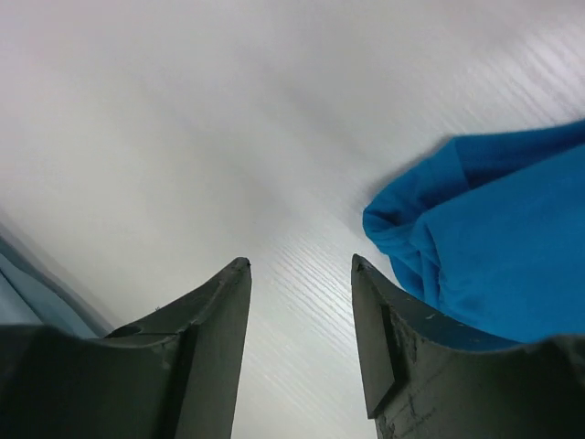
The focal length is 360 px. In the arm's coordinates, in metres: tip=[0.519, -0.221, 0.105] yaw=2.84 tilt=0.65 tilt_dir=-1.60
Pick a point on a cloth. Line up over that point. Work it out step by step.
Cloth: at (480, 228)
Spot straight below the gripper: (324, 222)
Offset right in the image ≈ 0.083 m
Offset up in the image ≈ 0.006 m
Image right, in the arm's axes = (cos(yaw), sin(yaw)) = (cos(2.84), sin(2.84)) = (-0.955, 0.297)
Image up, in the arm's axes = (-sin(yaw), cos(yaw)) = (-0.297, -0.955)
Move = offset right · image right + offset up · image up = 0.083 · (-0.955, 0.297) + 0.006 · (-0.297, -0.955) = (-0.081, 0.019) m
Target = tip + move = (0.519, -0.221) + (-0.081, 0.019) = (0.438, -0.202) m
Distance to move = √((-0.081)² + 0.019²) = 0.083 m
Lined up already (within 0.02 m)? 0.083 ≥ 0.02, so no
